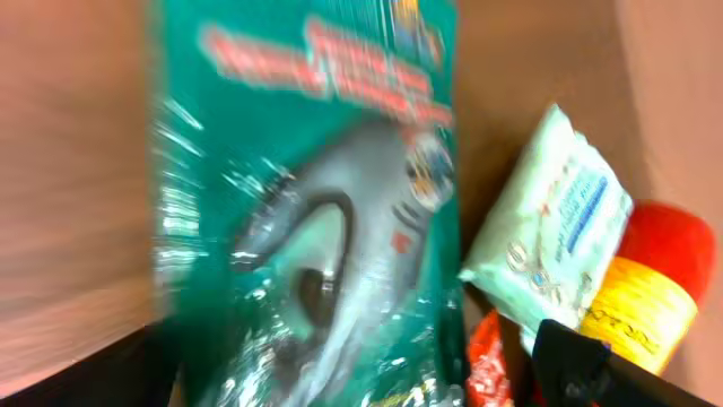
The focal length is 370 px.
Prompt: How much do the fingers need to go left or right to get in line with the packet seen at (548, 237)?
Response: 92mm to the right

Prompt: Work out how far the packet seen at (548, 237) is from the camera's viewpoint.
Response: 177mm

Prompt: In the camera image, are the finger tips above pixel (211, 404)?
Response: yes

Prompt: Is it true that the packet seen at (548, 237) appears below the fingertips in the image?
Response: no

